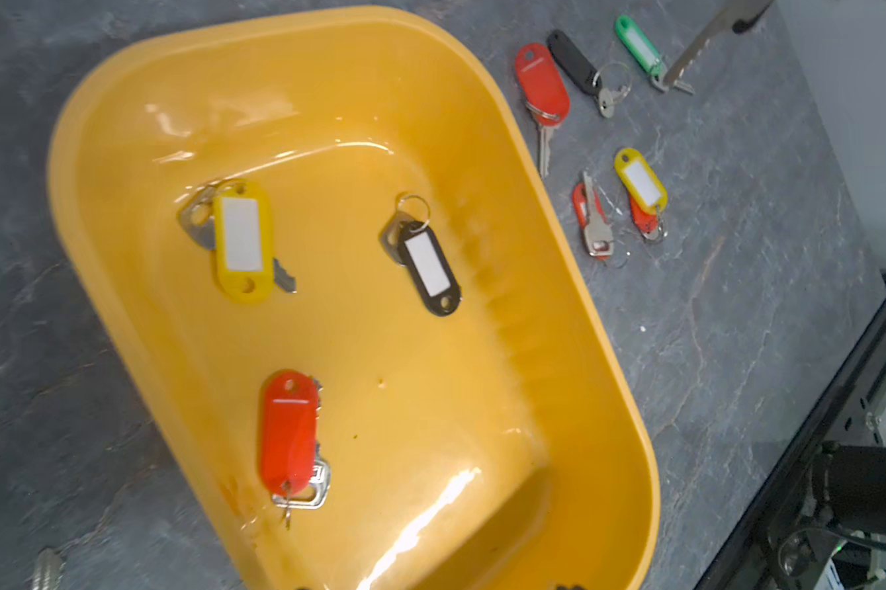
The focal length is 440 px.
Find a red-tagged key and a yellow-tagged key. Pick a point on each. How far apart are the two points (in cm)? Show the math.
Red-tagged key: pixel (288, 415), depth ≈ 19.1 cm
Yellow-tagged key: pixel (641, 181), depth ≈ 31.1 cm
Gap in the image plane ≈ 24.9 cm
Depth gap = 31.1 − 19.1 = 12.0 cm
Distance = √(gap in the image plane² + depth gap²) = √(24.9² + 12.0²) = 27.6 cm
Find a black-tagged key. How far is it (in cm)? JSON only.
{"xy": [421, 253], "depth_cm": 22.9}
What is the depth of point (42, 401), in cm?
16.1
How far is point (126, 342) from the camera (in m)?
0.120
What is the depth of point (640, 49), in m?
0.331
